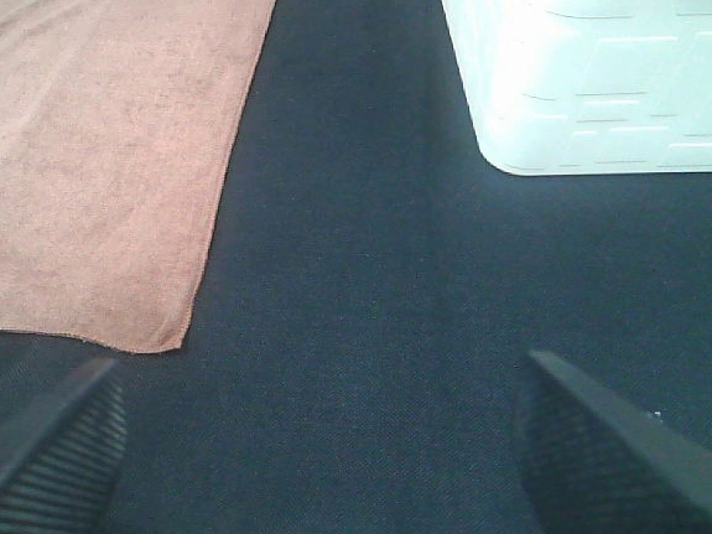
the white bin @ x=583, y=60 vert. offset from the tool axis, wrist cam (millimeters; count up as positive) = 38
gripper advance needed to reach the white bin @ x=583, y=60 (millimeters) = 300
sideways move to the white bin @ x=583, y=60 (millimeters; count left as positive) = -174
